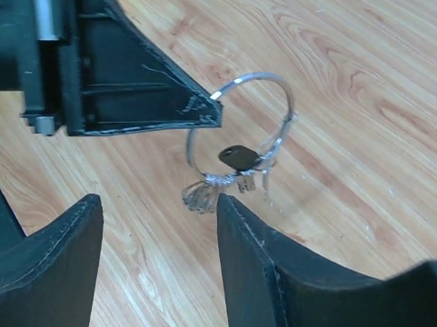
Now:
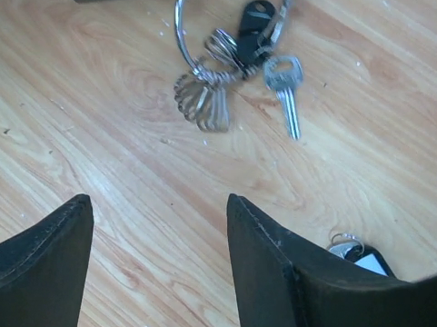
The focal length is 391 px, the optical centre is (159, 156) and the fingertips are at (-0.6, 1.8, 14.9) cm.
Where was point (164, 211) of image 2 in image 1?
[206, 300]
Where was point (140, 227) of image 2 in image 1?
[184, 309]
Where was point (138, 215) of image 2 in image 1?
[185, 299]
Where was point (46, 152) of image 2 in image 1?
[127, 234]
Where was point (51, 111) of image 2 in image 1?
[138, 206]
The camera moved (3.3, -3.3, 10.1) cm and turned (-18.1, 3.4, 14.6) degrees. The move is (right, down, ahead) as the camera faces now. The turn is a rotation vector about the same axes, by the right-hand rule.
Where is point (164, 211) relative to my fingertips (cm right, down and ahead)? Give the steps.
Match in image 1: (206, 300)
Lens distortion: small
With the camera's turn undone = (206, 300) rotated by (18.1, -3.4, -14.6) degrees = (198, 159)
Shift in y = 159 − 211 = -52 px
Pixels from centre = 159 − 156 = 3 px
Depth = (focal length × move down − pixels from centre × move ahead) ÷ shift = (391 × (-3.3) − 3 × 10.1) ÷ (-52) = (-1290.3 − 30.3) ÷ (-52) = -1320.6 ÷ (-52) = 25.4 cm
Right of the camera = (x − centre x) × depth ÷ focal length = (164 − 159) × 25.4 ÷ 391 = 0.3 cm
Down from the camera = (y − centre y) × depth ÷ focal length = (211 − 156) × 25.4 ÷ 391 = 3.6 cm
Offset = (right, down, depth) − fingertips = (0.3, 3.6, 25.4) − (-0.6, 1.8, 14.9) = (0.9, 1.8, 10.5) cm
Between the fingers? no
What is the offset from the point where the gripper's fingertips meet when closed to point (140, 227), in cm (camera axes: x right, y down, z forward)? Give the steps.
Match in image 1: (184, 309)
Lens distortion: small
With the camera's turn undone = (184, 309) rotated by (18.1, -3.4, -14.6) degrees = (180, 172)
Shift in y = 172 − 227 = -55 px
Pixels from centre = 172 − 156 = 16 px
Depth = (focal length × move down − pixels from centre × move ahead) ÷ shift = (391 × (-3.3) − 16 × 10.1) ÷ (-55) = (-1290.3 − 161.6) ÷ (-55) = -1451.9 ÷ (-55) = 26.4 cm
Right of the camera = (x − centre x) × depth ÷ focal length = (140 − 159) × 26.4 ÷ 391 = -1.3 cm
Down from the camera = (y − centre y) × depth ÷ focal length = (227 − 156) × 26.4 ÷ 391 = 4.8 cm
Offset = (right, down, depth) − fingertips = (-1.3, 4.8, 26.4) − (-0.6, 1.8, 14.9) = (-0.7, 3.0, 11.5) cm
Between the fingers? no
